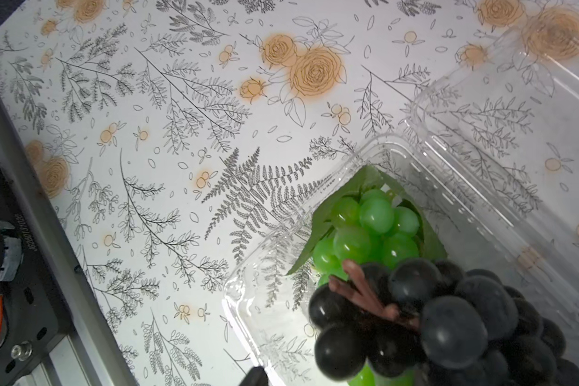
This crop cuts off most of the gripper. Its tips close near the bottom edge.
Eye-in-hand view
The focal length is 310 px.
Estimate the distance between the fingertips and the clamshell container at column 465, row 193. A rough figure will do.
150 millimetres
